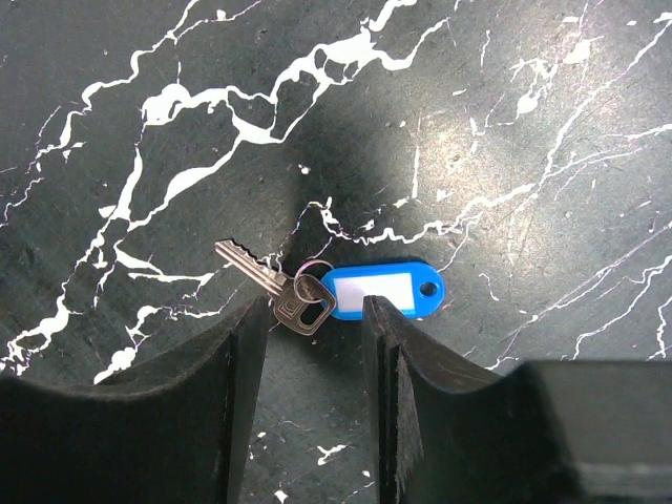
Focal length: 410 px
[request] Q: distance between pixel (336, 187) and pixel (59, 251) (cm)?
[reply] 12.1 cm.
[request] Check which of pixel (68, 184) and pixel (517, 20) is farther from the camera.
[reply] Pixel (68, 184).
[request] Can you tell how far pixel (336, 187) is from the camera (cm)?
[reply] 15.6 cm.
[request] I'm trying to tell which is farther from the camera, pixel (164, 421) or pixel (616, 236).
[reply] Pixel (616, 236).
